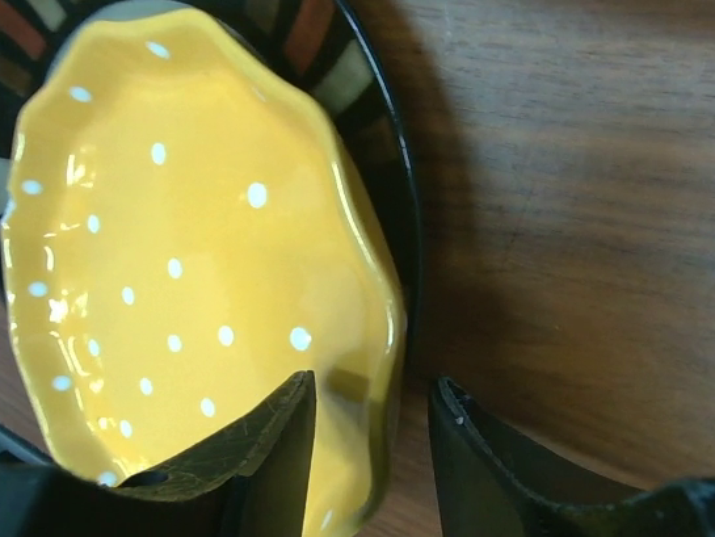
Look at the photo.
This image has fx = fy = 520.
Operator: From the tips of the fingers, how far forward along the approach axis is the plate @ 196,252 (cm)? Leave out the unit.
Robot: 5.2
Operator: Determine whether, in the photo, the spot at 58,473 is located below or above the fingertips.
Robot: below
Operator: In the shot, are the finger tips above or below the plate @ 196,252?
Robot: below
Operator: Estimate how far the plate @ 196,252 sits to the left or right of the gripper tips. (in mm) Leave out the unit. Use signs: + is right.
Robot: -61
